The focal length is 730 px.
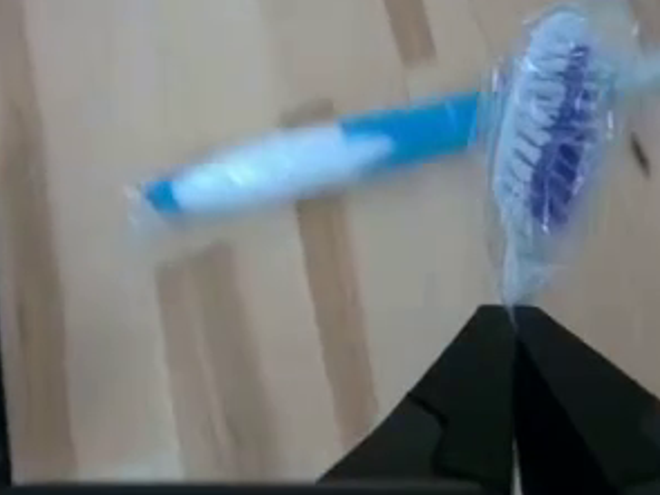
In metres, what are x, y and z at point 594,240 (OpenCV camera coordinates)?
(0.055, -0.001, 0.144)

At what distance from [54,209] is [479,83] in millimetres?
125

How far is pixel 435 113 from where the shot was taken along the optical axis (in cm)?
15.5

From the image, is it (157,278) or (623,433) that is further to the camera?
(157,278)

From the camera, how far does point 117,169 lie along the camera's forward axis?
8.09 inches

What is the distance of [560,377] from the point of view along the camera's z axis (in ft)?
0.253

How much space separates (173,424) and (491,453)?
137 mm

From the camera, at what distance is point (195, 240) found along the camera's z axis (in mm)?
190

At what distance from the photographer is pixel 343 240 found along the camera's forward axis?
0.561 ft

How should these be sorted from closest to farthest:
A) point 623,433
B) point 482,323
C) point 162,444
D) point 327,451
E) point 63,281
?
point 623,433
point 482,323
point 327,451
point 162,444
point 63,281

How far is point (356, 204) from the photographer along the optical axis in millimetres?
170

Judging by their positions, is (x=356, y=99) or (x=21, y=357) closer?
(x=356, y=99)

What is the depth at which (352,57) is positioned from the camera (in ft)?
0.576

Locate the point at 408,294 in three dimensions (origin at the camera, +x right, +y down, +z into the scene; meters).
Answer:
(0.018, 0.010, 0.162)

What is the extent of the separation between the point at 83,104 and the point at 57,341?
0.066 metres

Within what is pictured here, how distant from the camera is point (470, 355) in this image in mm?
85

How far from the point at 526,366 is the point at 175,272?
0.125 meters

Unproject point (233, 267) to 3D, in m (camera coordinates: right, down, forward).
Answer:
(-0.023, 0.005, 0.184)

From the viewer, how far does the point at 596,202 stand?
144 mm

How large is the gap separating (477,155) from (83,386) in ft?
0.391

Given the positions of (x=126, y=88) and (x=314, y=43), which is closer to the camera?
(x=314, y=43)

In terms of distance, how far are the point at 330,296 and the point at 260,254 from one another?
22 mm

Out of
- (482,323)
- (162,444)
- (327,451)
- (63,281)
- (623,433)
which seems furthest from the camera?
(63,281)
